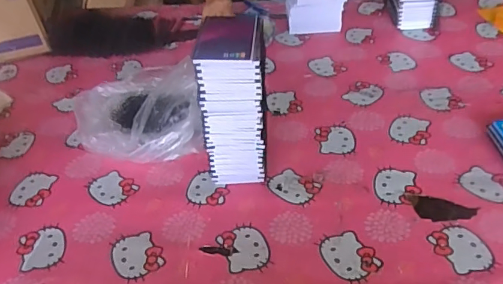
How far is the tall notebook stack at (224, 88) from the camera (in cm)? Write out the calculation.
Endpoints: (228, 16), (229, 184)
Physical size ≈ 27.6 cm
Size in the image = √((229 - 228)² + (184 - 16)²) = 168 px
Focal length ≈ 450 px
Distance from the camera = focal length · physical size / size in the image = 450 · 27.6 / 168 = 73.9 cm
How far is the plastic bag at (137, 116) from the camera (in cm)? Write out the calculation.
Endpoints: (73, 109), (199, 109)
Physical size ≈ 24.5 cm
Size in the image = 199 - 73 = 126 px
Distance from the camera = focal length · physical size / size in the image = 450 · 24.5 / 126 = 87.5 cm
